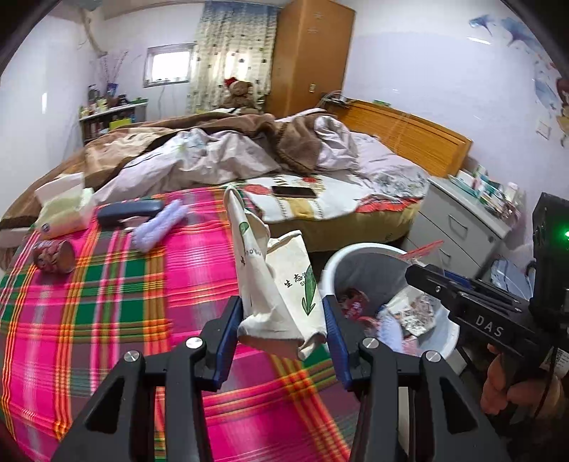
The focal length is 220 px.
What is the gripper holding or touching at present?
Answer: A crumpled white wrapper with green markings
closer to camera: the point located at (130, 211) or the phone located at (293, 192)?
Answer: The point located at (130, 211) is the nearer one.
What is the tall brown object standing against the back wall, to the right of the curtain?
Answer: It is a wooden cabinet or wardrobe.
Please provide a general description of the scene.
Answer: The photo shows a bedroom with a bed, rumpled bedding, a wooden headboard and a window in the background. In the foreground, a black two-fingered gripper is positioned over a brightly coloured plaid cloth, near a white container with assorted items inside. A grey set of drawers stands beside the bed.
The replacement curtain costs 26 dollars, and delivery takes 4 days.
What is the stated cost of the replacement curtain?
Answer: The replacement curtain costs 26 dollars.
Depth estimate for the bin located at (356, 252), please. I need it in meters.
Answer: Roughly 0.361 m from the viewpoint.
